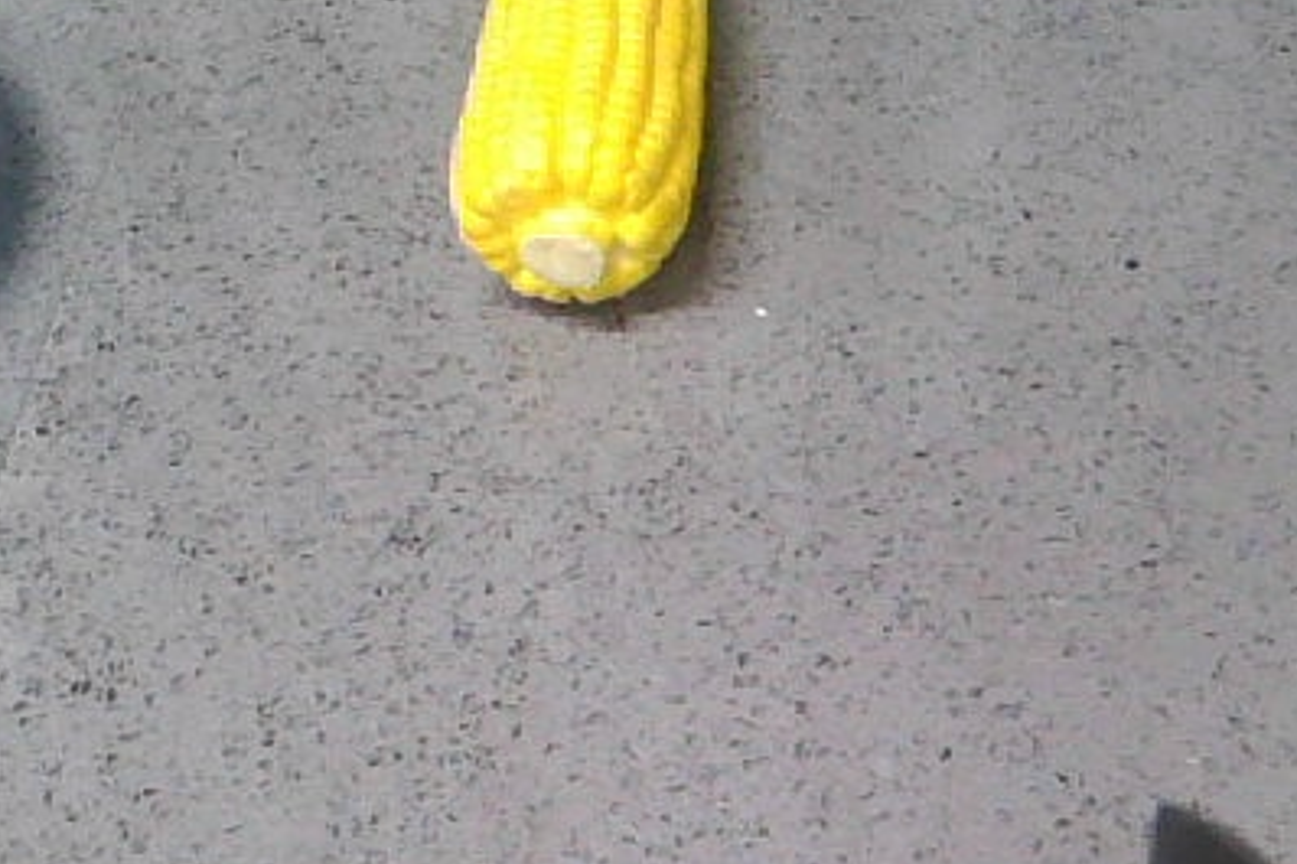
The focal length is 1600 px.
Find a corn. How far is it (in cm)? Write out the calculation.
Location: (584, 44)
Edges: (482, 29), (709, 70)
Size in pixels = sqrt((709 - 482)^2 + (70 - 29)^2) = 231 px
True size: about 5.0 cm
Distance from the camera = focal length * true size / size in pixels = 1600 * 5.0 / 231 = 34.6 cm
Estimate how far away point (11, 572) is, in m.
0.314
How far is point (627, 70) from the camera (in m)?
0.335
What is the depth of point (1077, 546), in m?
0.312
